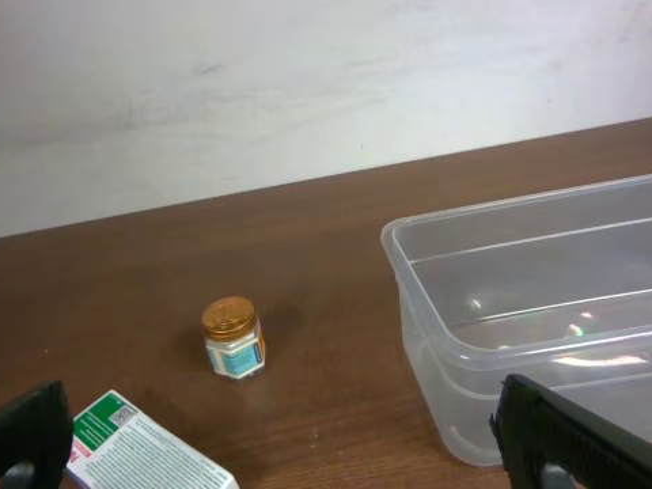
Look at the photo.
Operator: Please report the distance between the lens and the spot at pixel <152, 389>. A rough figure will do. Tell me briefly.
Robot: The distance between the lens and the spot at pixel <152, 389> is 33cm.
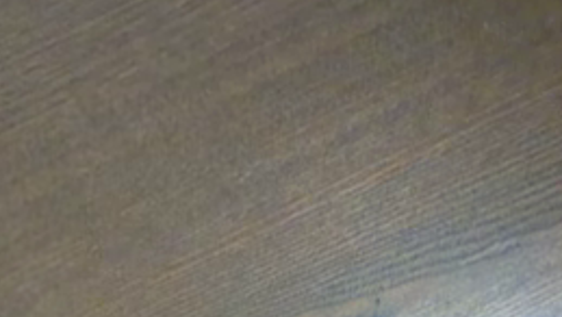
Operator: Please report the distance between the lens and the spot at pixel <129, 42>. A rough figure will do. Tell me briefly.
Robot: The distance between the lens and the spot at pixel <129, 42> is 36cm.
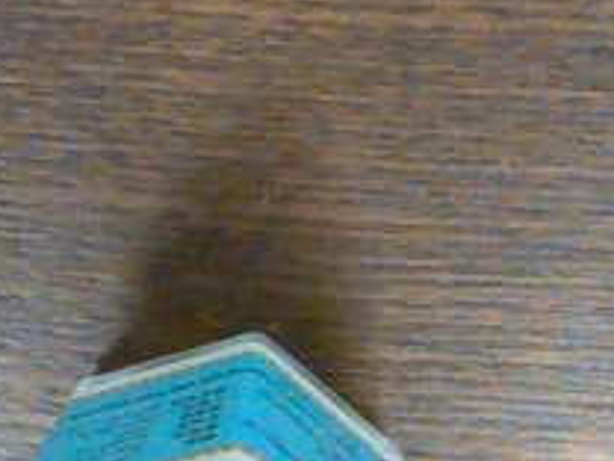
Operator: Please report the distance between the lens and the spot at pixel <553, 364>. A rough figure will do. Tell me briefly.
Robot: The distance between the lens and the spot at pixel <553, 364> is 11cm.
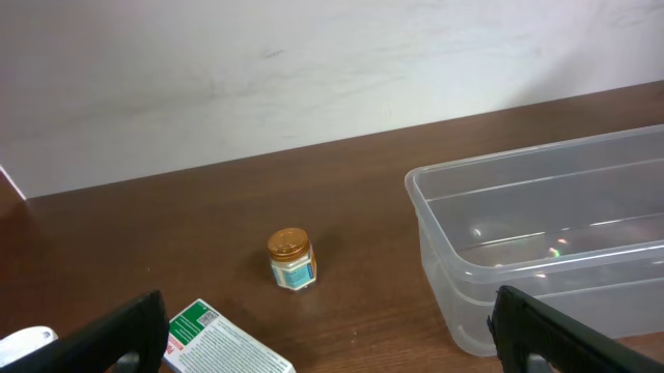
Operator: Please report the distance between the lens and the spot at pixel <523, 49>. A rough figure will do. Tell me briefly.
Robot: The distance between the lens and the spot at pixel <523, 49> is 58cm.
